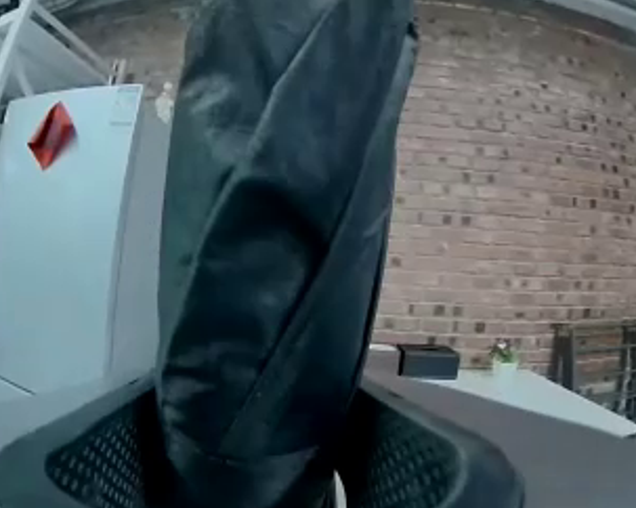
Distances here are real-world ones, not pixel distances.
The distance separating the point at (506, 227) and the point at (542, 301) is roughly 12.7 in.
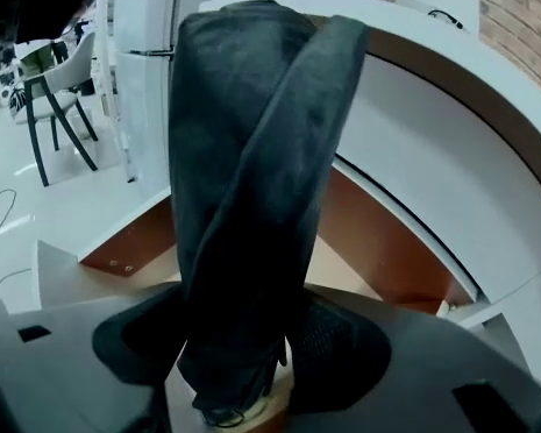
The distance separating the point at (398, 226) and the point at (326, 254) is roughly 4.3 in.
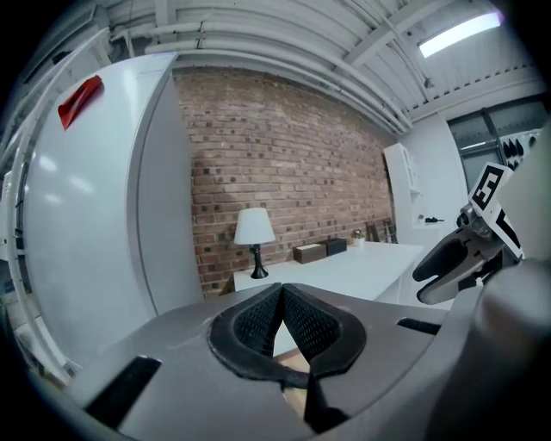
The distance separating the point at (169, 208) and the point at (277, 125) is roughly 36.1 in.
